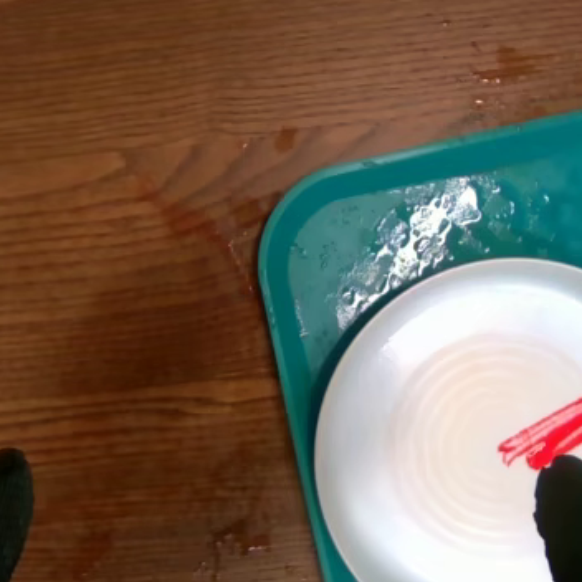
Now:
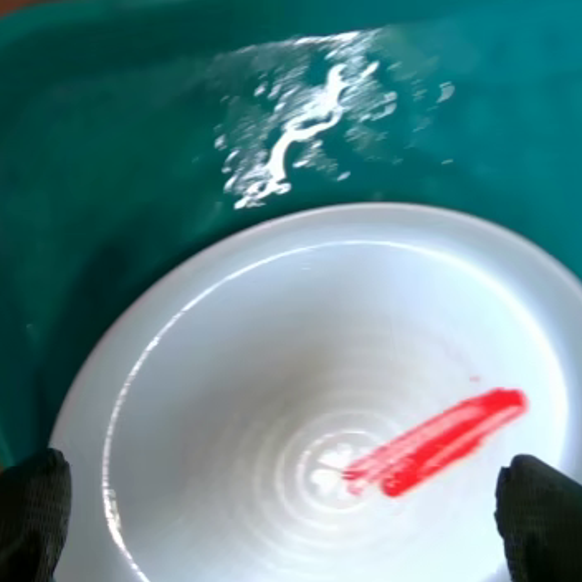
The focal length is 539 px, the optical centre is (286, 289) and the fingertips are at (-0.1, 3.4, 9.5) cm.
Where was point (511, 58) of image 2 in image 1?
out of view
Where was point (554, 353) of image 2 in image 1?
out of view
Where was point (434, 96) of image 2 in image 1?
[537, 203]
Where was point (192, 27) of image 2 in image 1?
[400, 172]
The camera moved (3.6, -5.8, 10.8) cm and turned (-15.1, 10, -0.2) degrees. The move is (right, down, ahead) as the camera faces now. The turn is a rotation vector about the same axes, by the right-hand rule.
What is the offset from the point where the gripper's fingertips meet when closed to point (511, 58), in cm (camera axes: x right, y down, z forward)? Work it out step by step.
Same point in image 1: out of view, so can't triangulate
Depth by eye: about 15.9 cm
Right of the camera = (x - centre x) * depth / focal length = (511 - 286) * 15.9 / 539 = 6.6 cm
Down from the camera = (y - centre y) * depth / focal length = (58 - 289) * 15.9 / 539 = -6.8 cm
Offset = (right, down, depth) - fingertips = (6.6, -6.8, 15.9) - (-0.1, 3.4, 9.5) = (6.7, -10.2, 6.4) cm
Between the fingers? no
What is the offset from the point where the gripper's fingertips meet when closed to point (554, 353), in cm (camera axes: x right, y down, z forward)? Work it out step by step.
Same point in image 1: out of view, so can't triangulate
Depth by eye: about 17.6 cm
Right of the camera = (x - centre x) * depth / focal length = (554 - 286) * 17.6 / 539 = 8.8 cm
Down from the camera = (y - centre y) * depth / focal length = (353 - 289) * 17.6 / 539 = 2.1 cm
Offset = (right, down, depth) - fingertips = (8.8, 2.1, 17.6) - (-0.1, 3.4, 9.5) = (8.9, -1.3, 8.1) cm
Between the fingers? no
